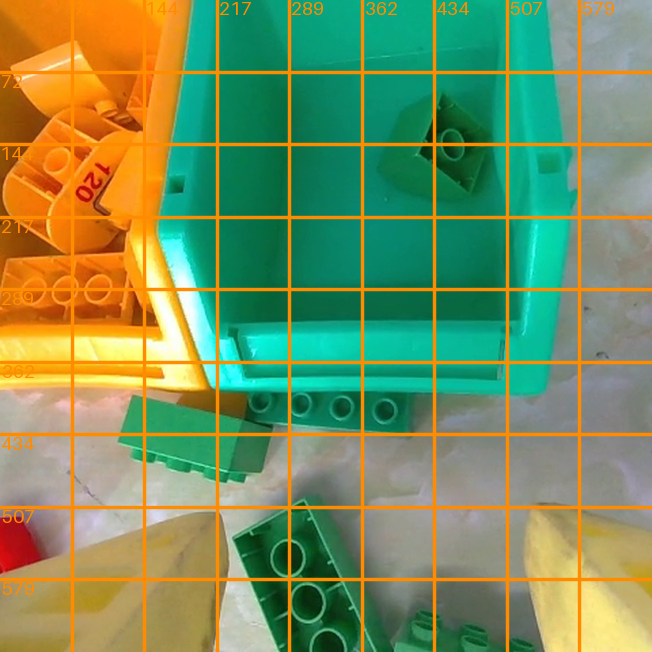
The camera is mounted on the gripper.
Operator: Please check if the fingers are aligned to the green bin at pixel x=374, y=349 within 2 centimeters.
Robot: yep
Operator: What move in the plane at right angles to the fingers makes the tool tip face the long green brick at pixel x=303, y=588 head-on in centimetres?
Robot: left by 2.3 centimeters; down by 8.9 centimeters
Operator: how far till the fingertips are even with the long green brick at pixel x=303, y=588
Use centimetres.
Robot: roughly 6.0 centimeters
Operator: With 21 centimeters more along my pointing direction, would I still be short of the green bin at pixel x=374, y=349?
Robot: nope
